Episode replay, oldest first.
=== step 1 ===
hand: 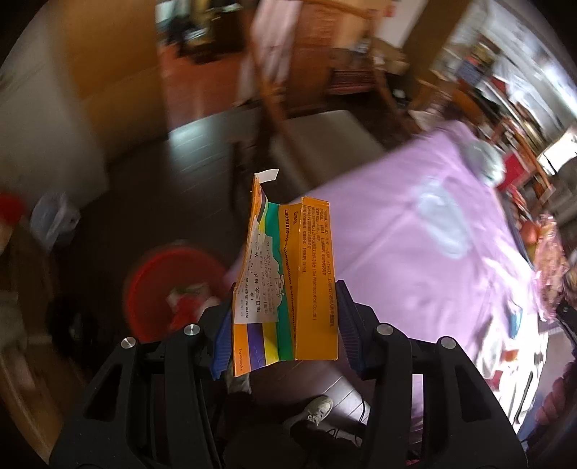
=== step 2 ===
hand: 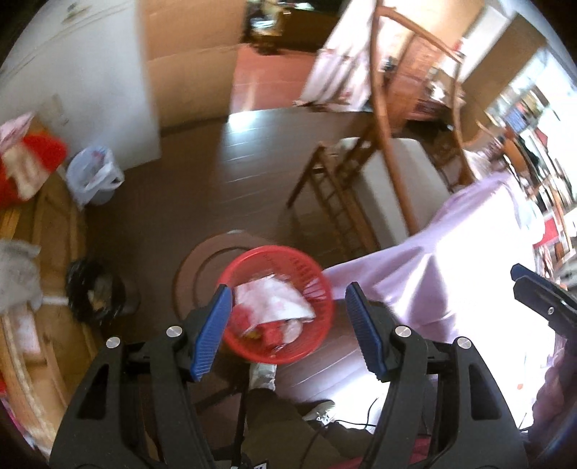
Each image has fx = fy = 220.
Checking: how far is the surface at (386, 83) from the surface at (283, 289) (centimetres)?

About 70.1 centimetres.

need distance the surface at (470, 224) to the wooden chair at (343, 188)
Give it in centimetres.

About 43.5 centimetres.

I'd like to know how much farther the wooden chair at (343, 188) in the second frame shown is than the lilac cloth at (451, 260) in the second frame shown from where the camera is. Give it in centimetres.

About 44.4 centimetres.

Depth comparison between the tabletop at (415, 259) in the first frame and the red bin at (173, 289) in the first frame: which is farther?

The red bin.

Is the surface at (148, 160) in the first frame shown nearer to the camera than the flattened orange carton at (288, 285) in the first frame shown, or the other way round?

The flattened orange carton at (288, 285) in the first frame shown.

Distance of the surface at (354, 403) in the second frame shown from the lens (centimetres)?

About 79.7 centimetres.

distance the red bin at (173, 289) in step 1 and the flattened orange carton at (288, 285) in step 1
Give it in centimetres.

About 38.9 centimetres.

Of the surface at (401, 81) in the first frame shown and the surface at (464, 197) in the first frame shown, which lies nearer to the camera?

The surface at (464, 197) in the first frame shown.

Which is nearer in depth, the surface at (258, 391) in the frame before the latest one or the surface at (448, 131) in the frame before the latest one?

The surface at (448, 131) in the frame before the latest one.

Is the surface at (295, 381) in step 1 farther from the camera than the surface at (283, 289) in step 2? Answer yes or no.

Yes.

